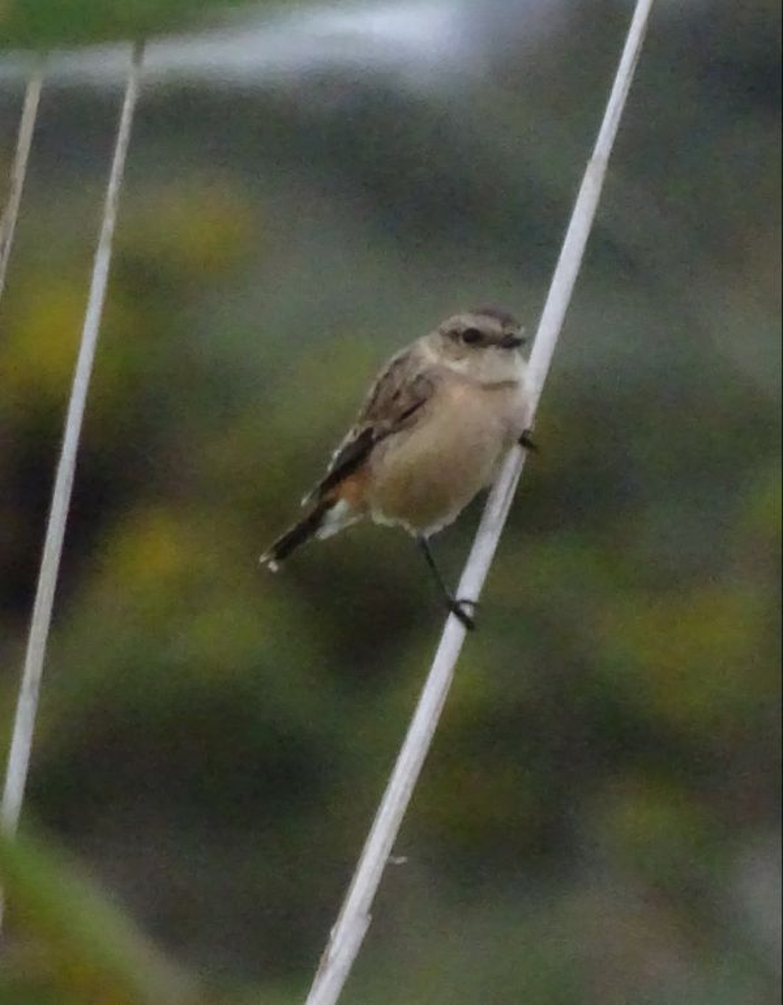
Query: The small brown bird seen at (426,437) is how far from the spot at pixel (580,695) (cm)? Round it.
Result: approx. 25 centimeters
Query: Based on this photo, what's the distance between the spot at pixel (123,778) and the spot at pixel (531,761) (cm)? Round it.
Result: approx. 20 centimeters
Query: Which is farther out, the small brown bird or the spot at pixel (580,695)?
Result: the spot at pixel (580,695)
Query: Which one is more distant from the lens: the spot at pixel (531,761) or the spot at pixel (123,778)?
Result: the spot at pixel (531,761)
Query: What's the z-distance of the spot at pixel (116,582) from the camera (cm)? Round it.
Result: approx. 73 centimeters
